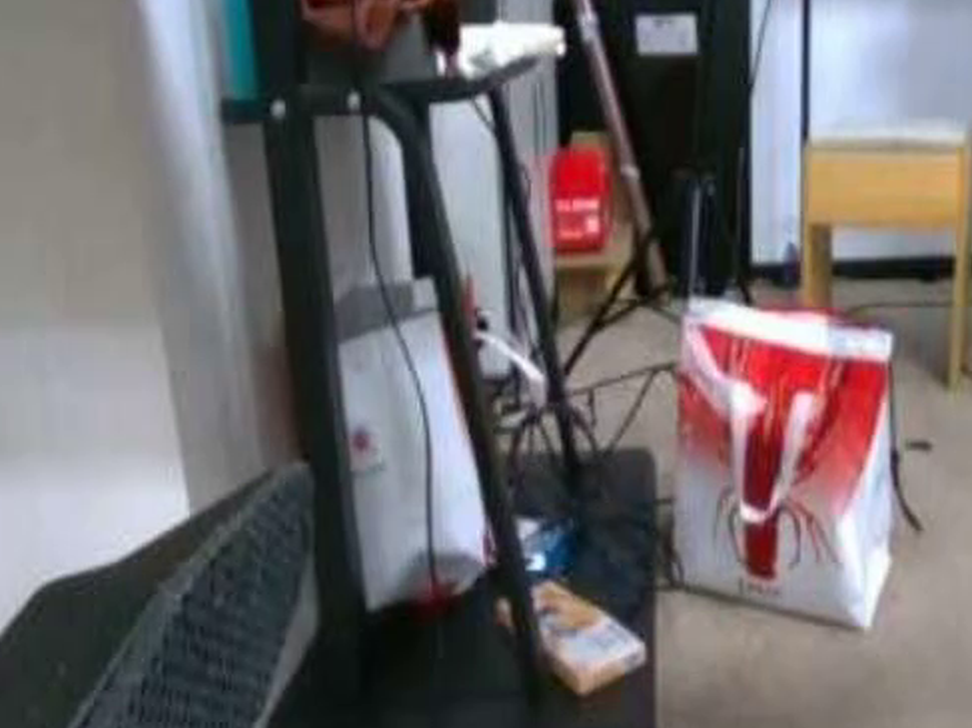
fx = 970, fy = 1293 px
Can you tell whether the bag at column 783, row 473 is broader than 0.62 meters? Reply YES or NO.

NO

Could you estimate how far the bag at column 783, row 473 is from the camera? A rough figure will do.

1.3 meters

